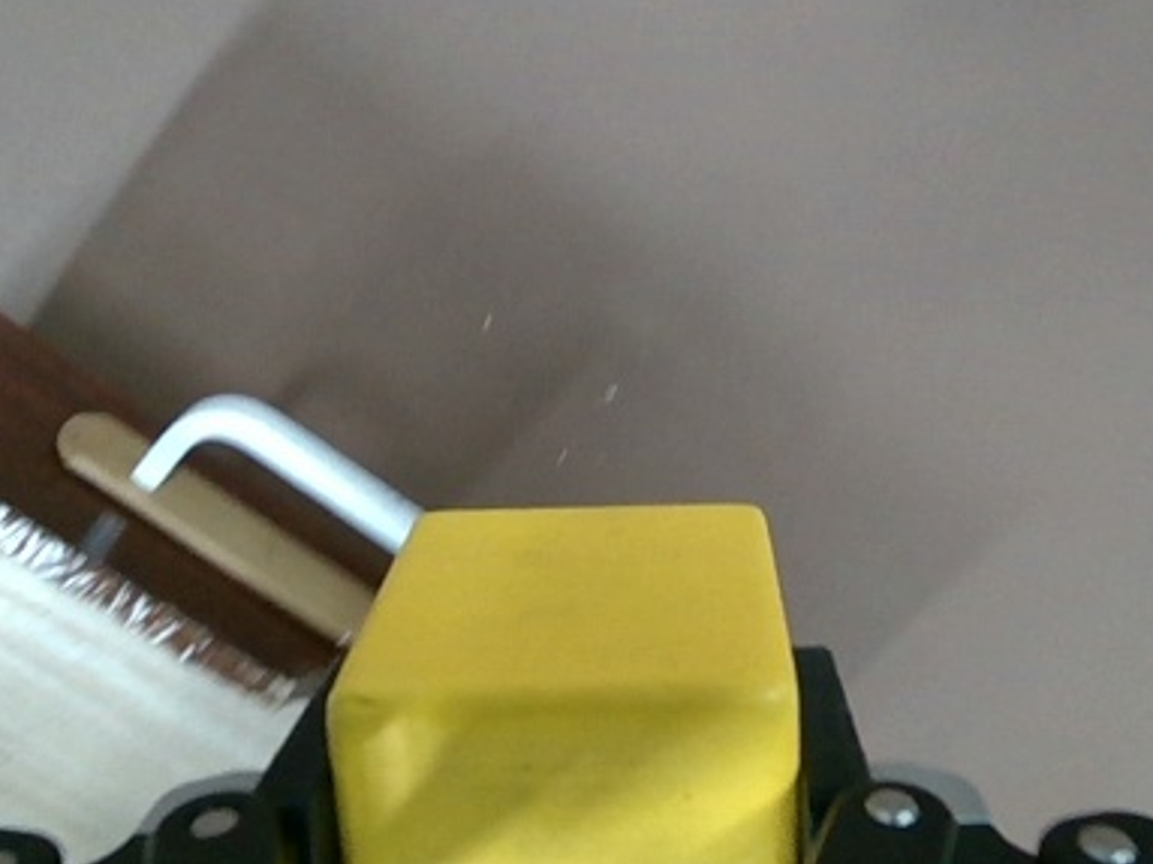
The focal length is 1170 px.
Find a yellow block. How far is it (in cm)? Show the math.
Location: (570, 705)
Opposite edges: (332, 752), (796, 752)
Span in pixels = 796 - 332 = 464 px
Real span ≈ 5.0 cm
Depth = focal length · real span / span in pixels = 1170 · 5.0 / 464 = 12.6 cm
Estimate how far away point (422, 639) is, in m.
0.136
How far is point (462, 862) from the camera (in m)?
0.126
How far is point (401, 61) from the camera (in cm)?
41.1
